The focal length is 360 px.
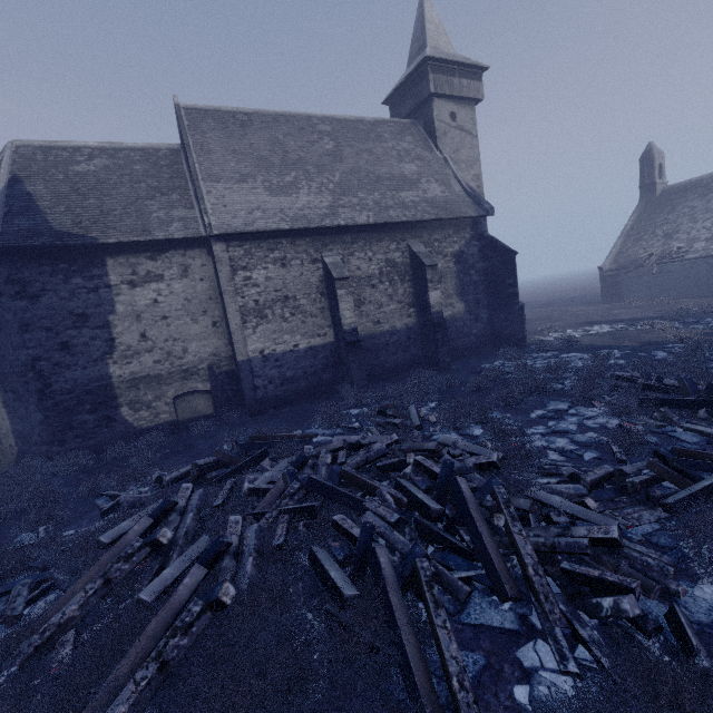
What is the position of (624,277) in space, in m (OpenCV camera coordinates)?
(22.46, -6.59, 29.89)

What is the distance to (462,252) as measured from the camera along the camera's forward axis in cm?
1778

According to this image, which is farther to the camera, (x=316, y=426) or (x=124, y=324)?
(x=124, y=324)

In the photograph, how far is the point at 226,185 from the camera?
46.4ft

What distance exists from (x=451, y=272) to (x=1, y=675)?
17857 mm

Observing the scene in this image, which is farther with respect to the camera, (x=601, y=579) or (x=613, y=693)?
(x=601, y=579)

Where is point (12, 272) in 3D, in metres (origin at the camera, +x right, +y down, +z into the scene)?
(-10.74, -2.63, 11.14)

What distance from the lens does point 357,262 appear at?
15391 millimetres

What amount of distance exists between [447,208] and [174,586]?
17.4 metres

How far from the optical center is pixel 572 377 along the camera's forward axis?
11.2 metres

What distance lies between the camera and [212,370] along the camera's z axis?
547 inches

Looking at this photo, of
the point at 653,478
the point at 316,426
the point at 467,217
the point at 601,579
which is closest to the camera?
the point at 601,579

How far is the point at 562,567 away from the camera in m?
4.07

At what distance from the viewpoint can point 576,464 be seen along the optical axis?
654cm

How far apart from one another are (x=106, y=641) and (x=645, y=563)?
250 inches

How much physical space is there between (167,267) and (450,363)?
40.1 feet

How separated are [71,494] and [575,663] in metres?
11.4

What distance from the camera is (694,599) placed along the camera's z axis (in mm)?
3699

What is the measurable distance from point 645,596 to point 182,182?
57.4 feet

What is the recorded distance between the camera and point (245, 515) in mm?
6168

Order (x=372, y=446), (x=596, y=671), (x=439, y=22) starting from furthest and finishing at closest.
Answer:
(x=439, y=22) → (x=372, y=446) → (x=596, y=671)

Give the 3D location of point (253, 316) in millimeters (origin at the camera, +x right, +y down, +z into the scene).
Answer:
(-3961, -1520, 13703)

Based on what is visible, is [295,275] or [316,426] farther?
[295,275]
